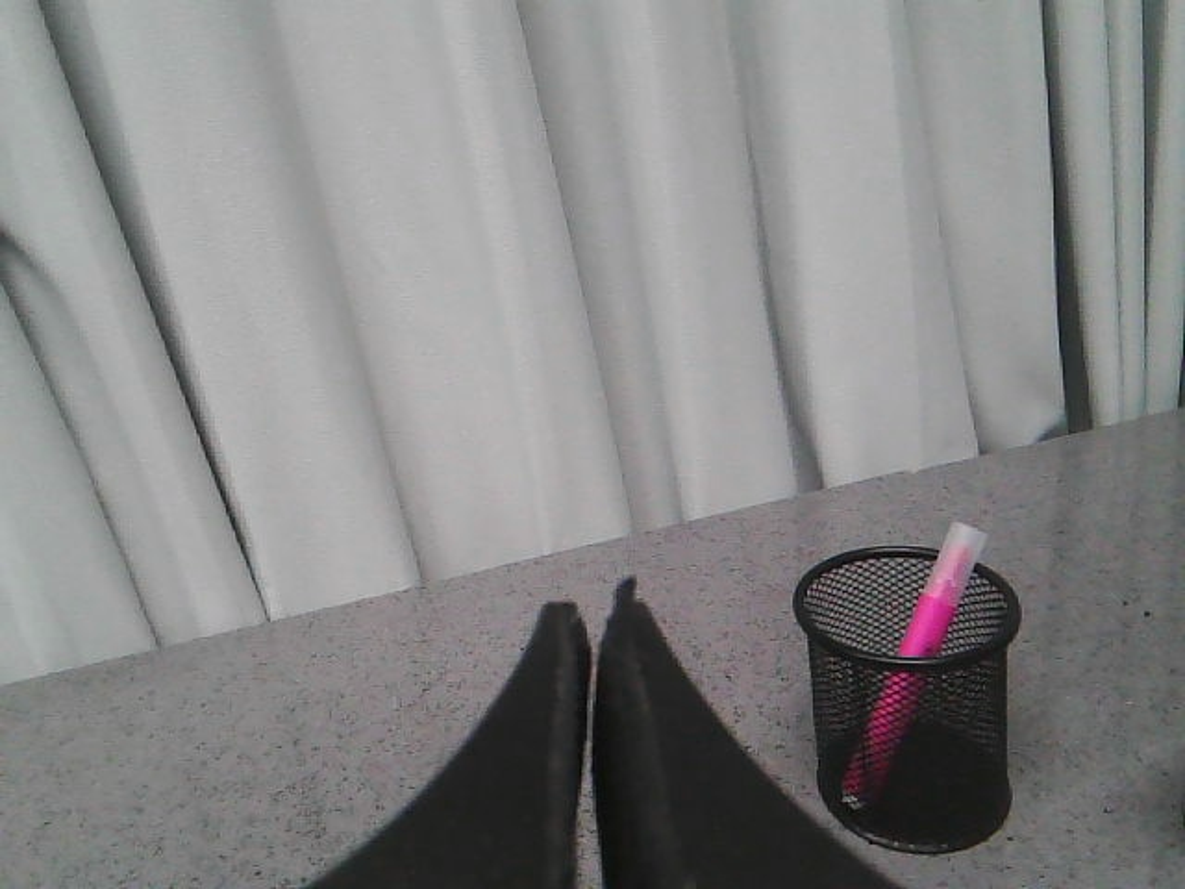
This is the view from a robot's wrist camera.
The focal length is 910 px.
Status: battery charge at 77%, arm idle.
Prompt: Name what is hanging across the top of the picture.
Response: A pale grey curtain.

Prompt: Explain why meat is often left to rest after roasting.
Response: Resting lets the juices settle back through the meat, so it stays moist when carved.

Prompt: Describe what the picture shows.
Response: A black mesh cup holding a bright pink marker stands on a speckled grey surface in front of pale curtains, with dark gripper fingers in the foreground.

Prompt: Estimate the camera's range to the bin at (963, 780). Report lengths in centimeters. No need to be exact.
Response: From the viewpoint of this photo, the bin at (963, 780) is 37 centimeters away.

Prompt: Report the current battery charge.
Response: The battery charge is at 77%.

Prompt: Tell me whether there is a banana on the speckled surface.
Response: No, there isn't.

